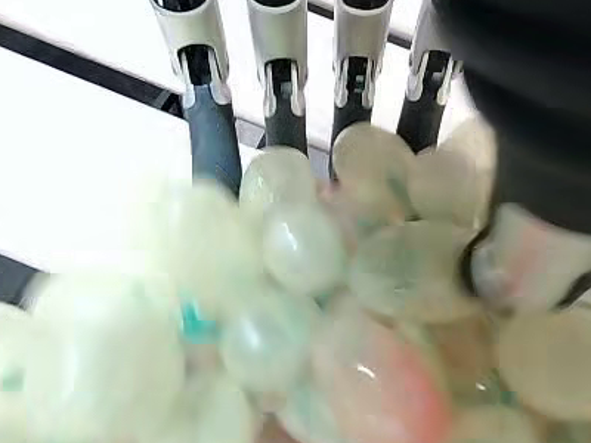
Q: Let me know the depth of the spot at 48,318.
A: 10.4cm
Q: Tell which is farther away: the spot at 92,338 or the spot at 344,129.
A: the spot at 344,129
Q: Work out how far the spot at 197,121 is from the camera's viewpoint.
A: 12.9cm
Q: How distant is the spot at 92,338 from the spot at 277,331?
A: 3.7cm
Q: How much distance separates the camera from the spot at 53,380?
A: 9.8cm
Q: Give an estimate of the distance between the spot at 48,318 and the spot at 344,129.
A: 9.3cm
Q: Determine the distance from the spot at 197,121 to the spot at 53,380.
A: 7.1cm
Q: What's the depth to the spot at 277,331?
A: 10.3cm
